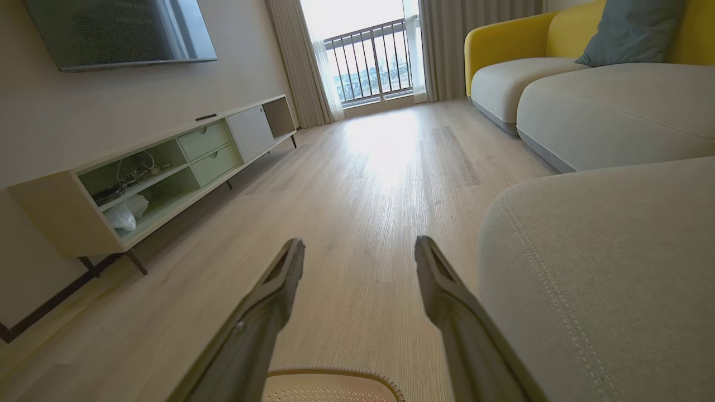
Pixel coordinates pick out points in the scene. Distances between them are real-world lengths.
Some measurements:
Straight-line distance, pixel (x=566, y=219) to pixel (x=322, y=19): 368 cm.
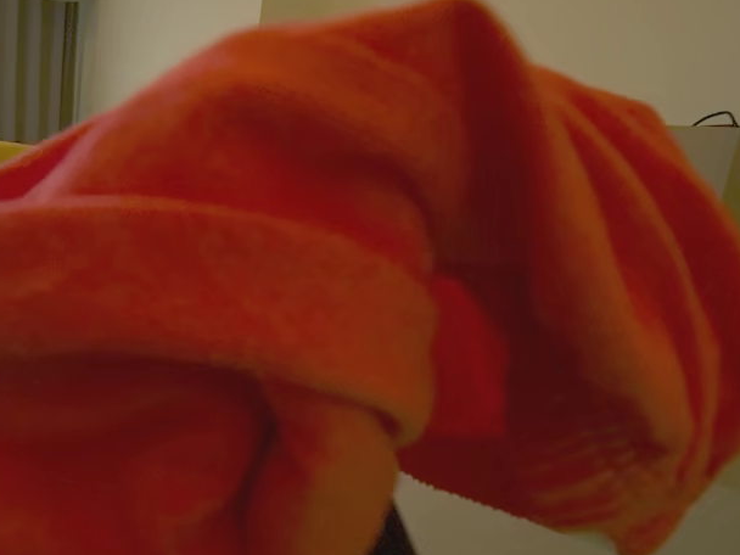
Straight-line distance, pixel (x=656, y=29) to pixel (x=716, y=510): 109 cm.
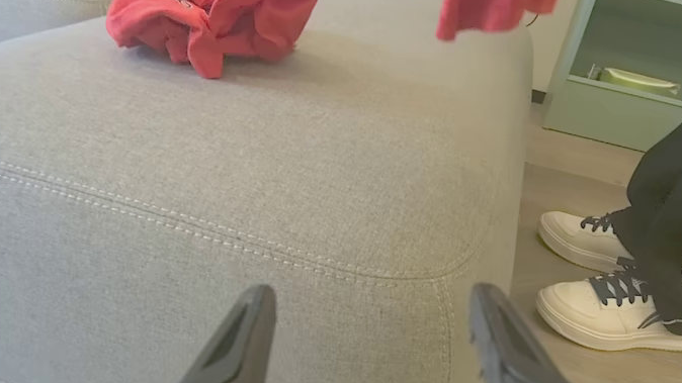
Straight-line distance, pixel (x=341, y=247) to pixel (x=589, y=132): 146 cm.
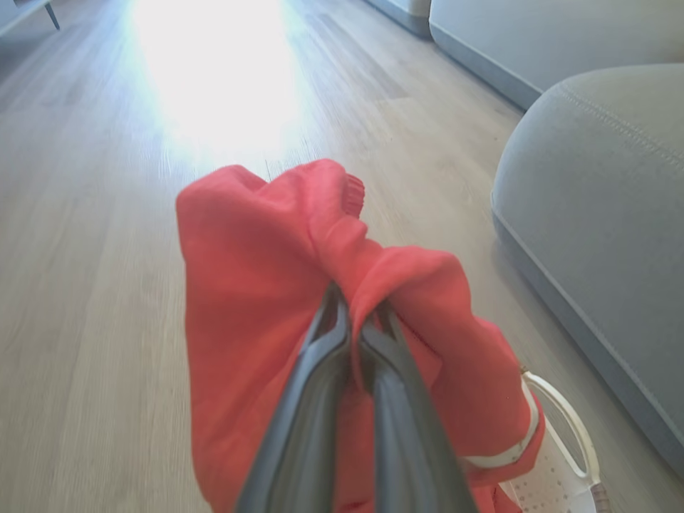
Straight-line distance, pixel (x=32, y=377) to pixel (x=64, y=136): 83 cm.
